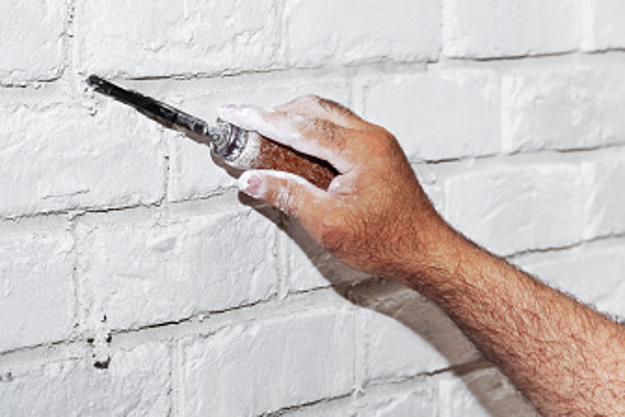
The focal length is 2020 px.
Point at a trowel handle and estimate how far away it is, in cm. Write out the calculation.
Location: (272, 157)
Endpoints: (212, 144), (335, 175)
Apparent size = sqrt((335 - 212)^2 + (175 - 144)^2) = 127 px
Physical size ≈ 8.5 cm
Depth = focal length * physical size / apparent size = 2020 * 8.5 / 127 = 135.2 cm
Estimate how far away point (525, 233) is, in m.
1.614
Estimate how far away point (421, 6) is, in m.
1.528
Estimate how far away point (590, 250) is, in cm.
167.2
